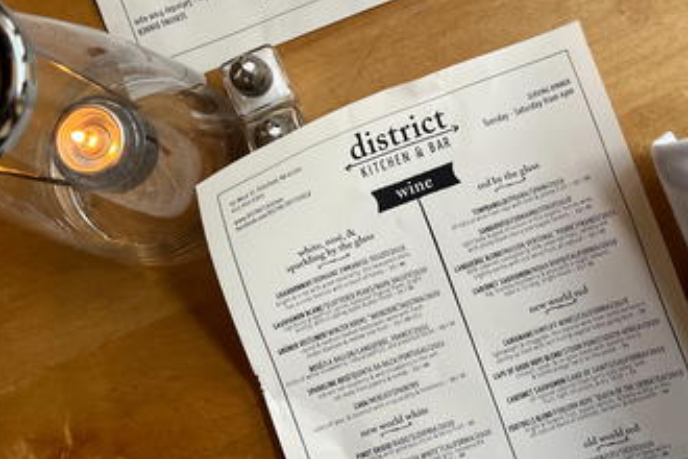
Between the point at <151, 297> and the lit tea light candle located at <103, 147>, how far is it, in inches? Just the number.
4.1
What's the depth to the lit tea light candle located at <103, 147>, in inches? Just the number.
23.9
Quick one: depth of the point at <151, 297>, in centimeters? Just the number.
68.3
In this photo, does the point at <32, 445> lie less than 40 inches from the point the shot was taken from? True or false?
True.
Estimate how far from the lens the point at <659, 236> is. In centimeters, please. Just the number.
65.0
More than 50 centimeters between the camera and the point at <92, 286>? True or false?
True.
